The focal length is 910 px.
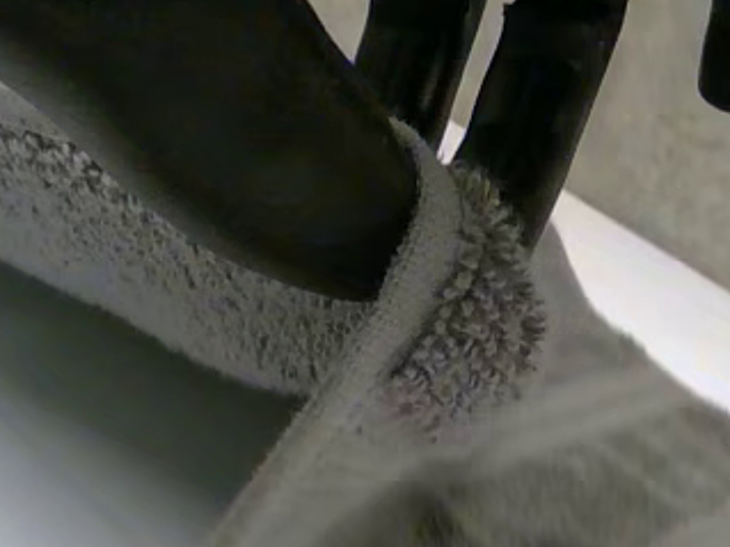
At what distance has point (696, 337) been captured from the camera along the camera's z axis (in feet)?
1.922

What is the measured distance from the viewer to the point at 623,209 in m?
0.703

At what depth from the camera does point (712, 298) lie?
2.109 ft

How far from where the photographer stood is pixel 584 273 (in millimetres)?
618

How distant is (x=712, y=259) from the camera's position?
665mm

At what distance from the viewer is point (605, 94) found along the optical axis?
699mm

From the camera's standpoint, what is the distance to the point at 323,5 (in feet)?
2.773

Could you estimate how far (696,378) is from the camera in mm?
542

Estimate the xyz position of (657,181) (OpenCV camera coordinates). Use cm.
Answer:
(22.5, -7.1, 68.4)

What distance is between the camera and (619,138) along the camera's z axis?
0.698 meters
